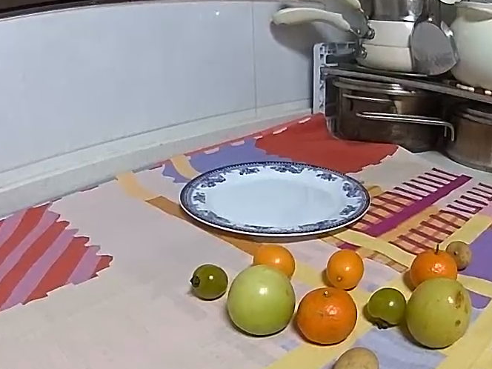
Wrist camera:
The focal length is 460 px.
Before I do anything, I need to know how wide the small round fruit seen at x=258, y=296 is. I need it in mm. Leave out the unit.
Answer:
47
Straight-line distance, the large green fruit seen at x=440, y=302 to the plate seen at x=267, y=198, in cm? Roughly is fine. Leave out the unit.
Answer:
29
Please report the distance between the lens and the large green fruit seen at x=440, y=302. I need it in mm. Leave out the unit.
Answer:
277
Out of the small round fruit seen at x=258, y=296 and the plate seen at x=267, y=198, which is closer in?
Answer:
small round fruit
